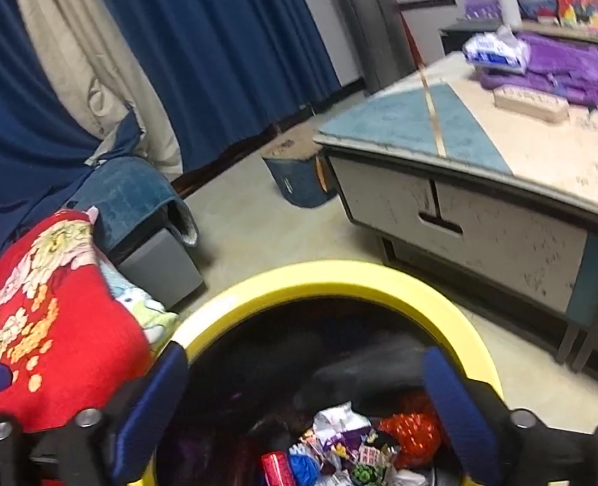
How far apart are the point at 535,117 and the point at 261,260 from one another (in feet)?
3.188

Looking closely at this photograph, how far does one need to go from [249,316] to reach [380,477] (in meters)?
0.202

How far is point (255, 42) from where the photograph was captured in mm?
1776

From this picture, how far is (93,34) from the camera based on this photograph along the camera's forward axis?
1235mm

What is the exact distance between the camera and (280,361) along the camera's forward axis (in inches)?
12.85

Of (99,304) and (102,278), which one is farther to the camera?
(102,278)

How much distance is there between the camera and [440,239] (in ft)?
2.140

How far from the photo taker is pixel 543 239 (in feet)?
1.388

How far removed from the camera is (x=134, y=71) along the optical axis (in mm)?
1501

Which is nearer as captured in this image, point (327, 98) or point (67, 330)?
point (67, 330)

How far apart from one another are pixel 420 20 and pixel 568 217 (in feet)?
6.853

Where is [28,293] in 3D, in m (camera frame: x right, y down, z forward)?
(-0.373, 0.065, 0.358)

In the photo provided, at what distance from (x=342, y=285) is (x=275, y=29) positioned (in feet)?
6.742

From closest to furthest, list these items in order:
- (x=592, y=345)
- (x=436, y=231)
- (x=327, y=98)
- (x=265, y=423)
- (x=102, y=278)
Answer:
(x=102, y=278) < (x=265, y=423) < (x=592, y=345) < (x=436, y=231) < (x=327, y=98)

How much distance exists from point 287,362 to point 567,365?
2.021 ft

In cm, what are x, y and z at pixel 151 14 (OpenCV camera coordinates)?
(-79.2, -123.4, 141.0)

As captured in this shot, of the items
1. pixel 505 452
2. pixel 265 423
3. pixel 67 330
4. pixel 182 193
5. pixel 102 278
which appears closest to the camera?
pixel 505 452

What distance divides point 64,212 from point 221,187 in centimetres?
125.9

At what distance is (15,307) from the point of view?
1.169 feet

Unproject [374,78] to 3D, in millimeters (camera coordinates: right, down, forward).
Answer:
(494, -1097, 2050)

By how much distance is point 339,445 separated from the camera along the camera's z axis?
32.7cm

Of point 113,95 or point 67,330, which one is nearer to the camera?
point 67,330

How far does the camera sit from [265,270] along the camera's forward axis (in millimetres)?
1165
